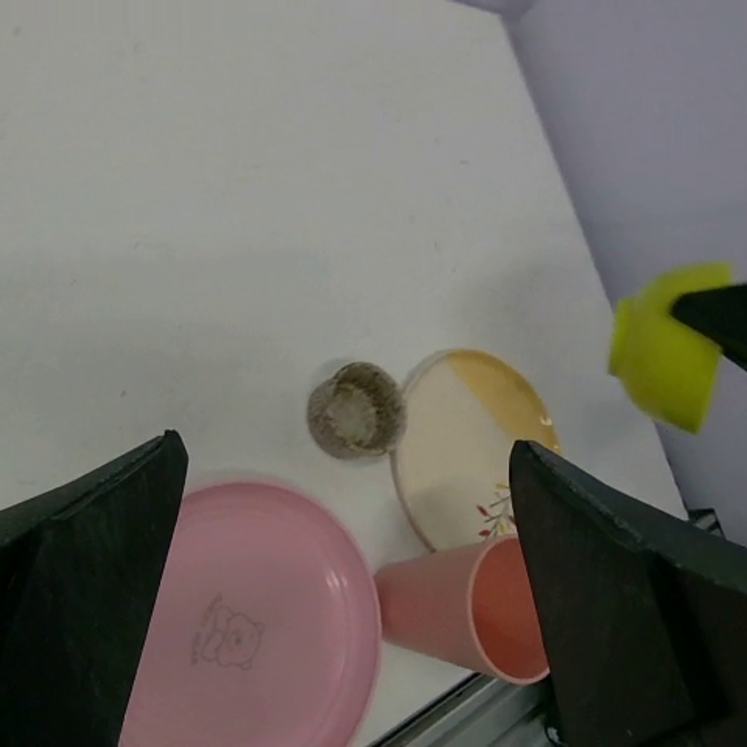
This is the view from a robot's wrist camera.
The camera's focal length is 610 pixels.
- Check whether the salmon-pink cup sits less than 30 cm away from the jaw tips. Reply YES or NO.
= YES.
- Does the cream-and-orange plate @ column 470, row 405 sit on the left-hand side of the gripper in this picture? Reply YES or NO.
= NO.
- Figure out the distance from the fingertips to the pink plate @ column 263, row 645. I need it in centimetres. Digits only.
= 30.5
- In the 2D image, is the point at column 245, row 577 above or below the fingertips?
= Below.
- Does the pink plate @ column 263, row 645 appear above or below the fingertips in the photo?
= Below.
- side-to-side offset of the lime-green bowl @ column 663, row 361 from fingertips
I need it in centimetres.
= 18.3 to the right
